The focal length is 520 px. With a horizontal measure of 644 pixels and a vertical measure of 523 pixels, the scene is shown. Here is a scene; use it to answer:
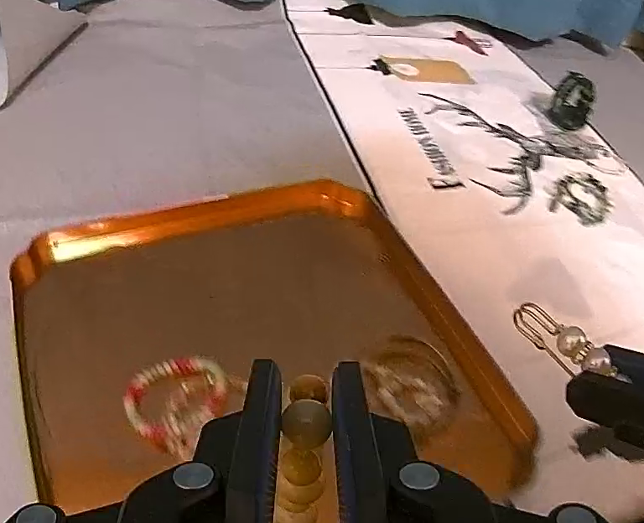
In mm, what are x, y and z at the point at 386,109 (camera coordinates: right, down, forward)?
(65, -150, 494)

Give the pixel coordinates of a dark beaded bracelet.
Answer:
(584, 198)

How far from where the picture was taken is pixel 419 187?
414 mm

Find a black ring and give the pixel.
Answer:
(573,97)

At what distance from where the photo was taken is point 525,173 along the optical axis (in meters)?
0.452

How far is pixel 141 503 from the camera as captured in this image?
2.56 inches

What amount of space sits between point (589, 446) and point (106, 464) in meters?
0.271

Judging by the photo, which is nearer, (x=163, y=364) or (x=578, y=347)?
(x=578, y=347)

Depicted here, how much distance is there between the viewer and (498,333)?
322mm

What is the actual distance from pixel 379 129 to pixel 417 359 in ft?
0.805

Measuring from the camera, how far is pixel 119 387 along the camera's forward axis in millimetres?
260

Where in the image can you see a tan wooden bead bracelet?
(303, 428)

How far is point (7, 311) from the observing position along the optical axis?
0.279m

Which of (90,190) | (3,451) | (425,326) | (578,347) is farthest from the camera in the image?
(90,190)

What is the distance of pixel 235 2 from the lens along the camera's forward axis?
0.619m

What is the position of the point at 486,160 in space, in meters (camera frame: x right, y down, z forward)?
(0.153, -0.093, 0.457)

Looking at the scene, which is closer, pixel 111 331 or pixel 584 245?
pixel 111 331

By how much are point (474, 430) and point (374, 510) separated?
0.223 metres

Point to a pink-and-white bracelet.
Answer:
(177, 403)

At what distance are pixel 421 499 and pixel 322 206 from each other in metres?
0.319

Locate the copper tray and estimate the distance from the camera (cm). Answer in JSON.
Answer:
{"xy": [227, 219], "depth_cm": 35.6}

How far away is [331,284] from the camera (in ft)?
1.085

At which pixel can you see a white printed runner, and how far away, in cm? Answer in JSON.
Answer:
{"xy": [487, 177], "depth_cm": 43.7}
